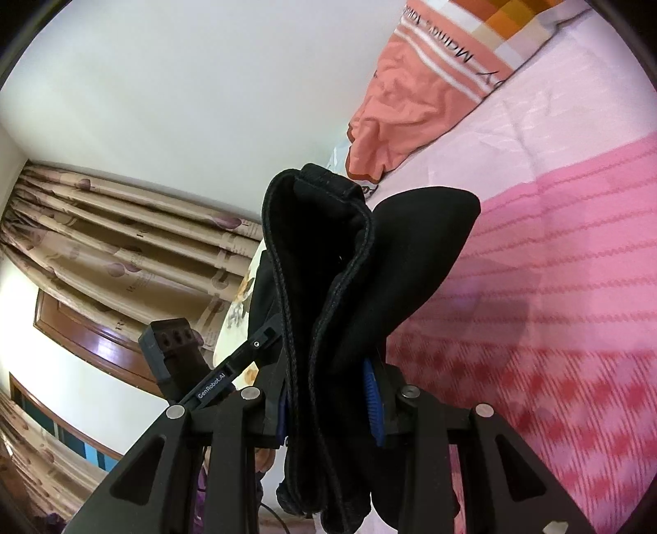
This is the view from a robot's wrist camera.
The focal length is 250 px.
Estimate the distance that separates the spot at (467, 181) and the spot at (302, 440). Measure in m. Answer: Approximately 0.277 metres.
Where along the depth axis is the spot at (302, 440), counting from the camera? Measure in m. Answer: Approximately 0.078 metres.
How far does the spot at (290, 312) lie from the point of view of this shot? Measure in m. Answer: Approximately 0.090 metres.
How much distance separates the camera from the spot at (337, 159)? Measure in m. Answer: Approximately 0.517 metres.
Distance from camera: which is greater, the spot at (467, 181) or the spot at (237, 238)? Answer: The spot at (237, 238).
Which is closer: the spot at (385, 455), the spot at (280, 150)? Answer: The spot at (385, 455).
